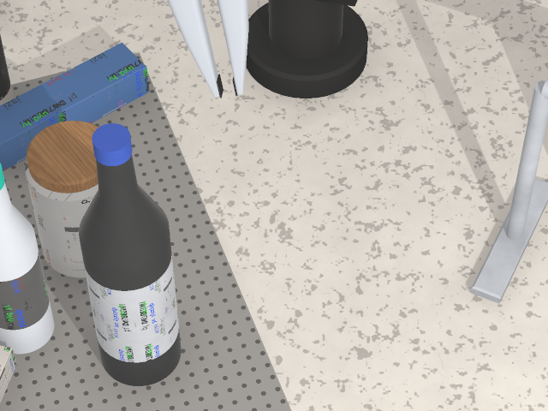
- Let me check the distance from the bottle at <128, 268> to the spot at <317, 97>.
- 1.4 feet.
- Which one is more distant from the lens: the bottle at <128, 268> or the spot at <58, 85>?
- The spot at <58, 85>.
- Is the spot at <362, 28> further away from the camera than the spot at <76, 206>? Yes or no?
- Yes.
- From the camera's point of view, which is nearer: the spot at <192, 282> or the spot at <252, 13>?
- The spot at <192, 282>.
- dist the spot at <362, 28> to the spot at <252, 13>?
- 0.5 feet.
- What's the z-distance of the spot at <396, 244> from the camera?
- 4.7 feet.
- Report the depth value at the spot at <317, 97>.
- 5.1 feet.
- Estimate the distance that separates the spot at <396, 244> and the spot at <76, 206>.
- 1.1 feet.
